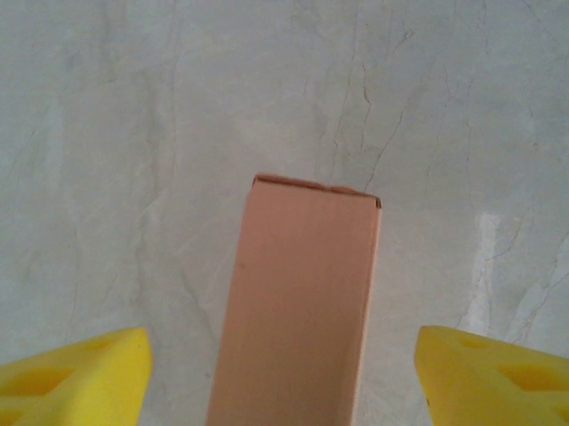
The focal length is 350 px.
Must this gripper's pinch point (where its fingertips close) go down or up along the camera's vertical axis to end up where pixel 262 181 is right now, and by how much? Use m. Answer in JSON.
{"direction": "up", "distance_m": 0.046}

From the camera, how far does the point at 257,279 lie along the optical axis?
10.7cm

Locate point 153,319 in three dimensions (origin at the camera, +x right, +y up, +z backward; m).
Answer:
(-0.075, -0.063, -0.208)

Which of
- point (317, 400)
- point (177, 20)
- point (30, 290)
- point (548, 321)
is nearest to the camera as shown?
point (317, 400)

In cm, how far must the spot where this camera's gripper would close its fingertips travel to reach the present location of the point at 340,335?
1.9

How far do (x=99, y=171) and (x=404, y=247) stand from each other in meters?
0.198

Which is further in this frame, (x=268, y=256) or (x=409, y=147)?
(x=409, y=147)

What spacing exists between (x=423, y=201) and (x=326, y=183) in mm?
59

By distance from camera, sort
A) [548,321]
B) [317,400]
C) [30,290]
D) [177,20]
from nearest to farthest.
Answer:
[317,400] → [548,321] → [30,290] → [177,20]

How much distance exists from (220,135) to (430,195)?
136 millimetres

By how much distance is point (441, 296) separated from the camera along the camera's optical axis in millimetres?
199

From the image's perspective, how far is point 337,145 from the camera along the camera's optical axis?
0.219 m

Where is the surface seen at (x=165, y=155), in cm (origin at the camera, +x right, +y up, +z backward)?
(-7.3, 3.8, -22.5)

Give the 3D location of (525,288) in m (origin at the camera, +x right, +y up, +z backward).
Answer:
(0.140, -0.043, -0.197)

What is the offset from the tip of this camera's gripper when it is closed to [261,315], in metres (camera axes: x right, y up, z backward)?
(-0.006, 0.005, -0.012)

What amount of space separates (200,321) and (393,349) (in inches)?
4.42

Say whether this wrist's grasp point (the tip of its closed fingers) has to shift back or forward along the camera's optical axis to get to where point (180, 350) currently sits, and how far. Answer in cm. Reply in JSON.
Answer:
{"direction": "forward", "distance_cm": 11.1}

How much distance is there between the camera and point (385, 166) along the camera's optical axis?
8.44 inches

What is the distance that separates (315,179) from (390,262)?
67 mm

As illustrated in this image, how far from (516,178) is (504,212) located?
22 millimetres

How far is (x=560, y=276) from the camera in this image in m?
0.197

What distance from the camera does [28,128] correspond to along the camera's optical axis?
23.4 centimetres

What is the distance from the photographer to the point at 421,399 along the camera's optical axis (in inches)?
7.52

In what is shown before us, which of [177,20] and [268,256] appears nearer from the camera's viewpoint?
[268,256]

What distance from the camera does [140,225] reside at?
0.715 ft

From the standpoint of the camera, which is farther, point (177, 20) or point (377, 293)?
point (177, 20)

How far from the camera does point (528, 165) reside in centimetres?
20.8
